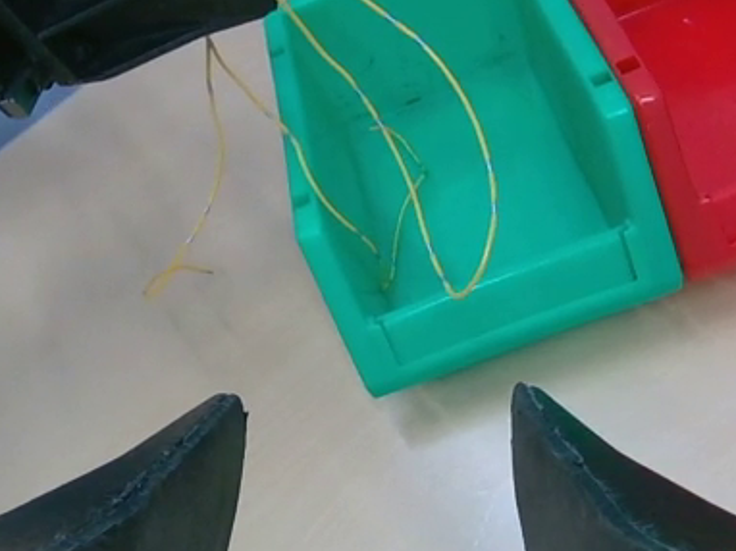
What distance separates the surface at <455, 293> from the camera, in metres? approximately 0.267 metres
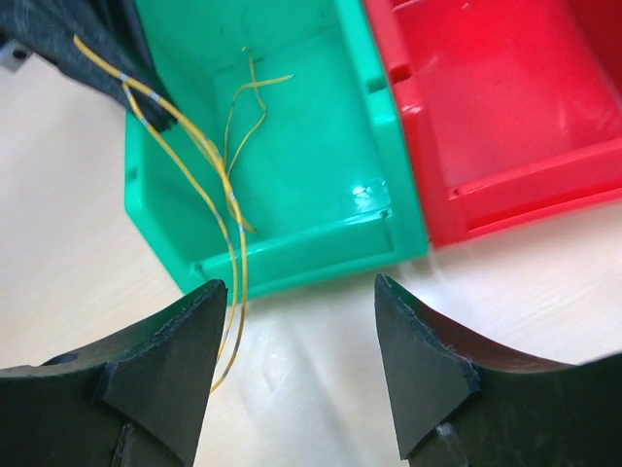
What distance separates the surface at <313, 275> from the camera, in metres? approximately 0.181 metres
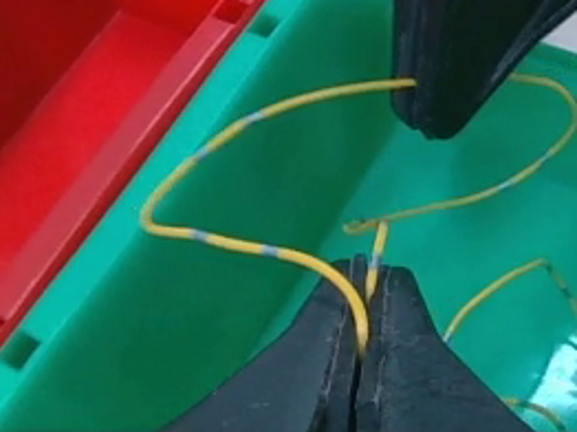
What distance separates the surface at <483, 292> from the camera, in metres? approximately 0.235 metres
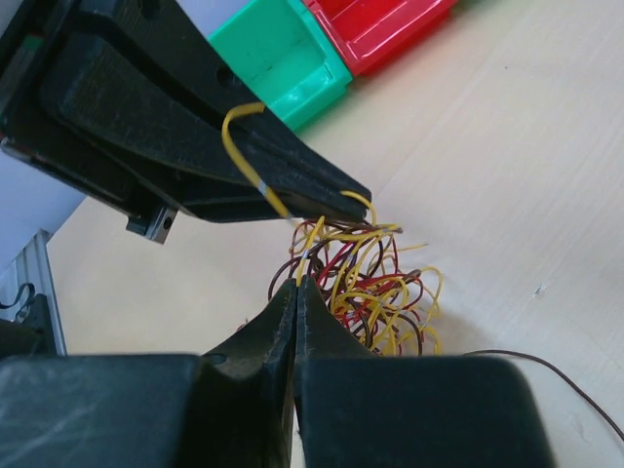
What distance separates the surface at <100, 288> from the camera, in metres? approximately 0.479 metres
